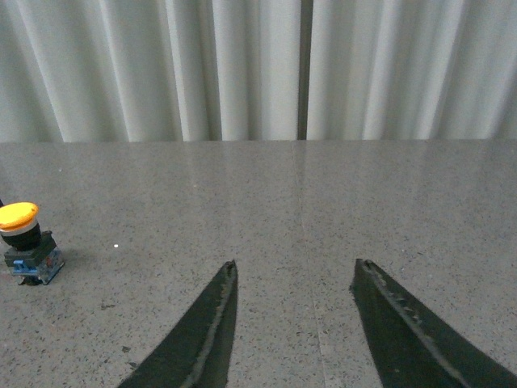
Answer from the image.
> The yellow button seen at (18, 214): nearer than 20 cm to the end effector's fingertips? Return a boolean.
False
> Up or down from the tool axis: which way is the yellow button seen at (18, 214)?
Down
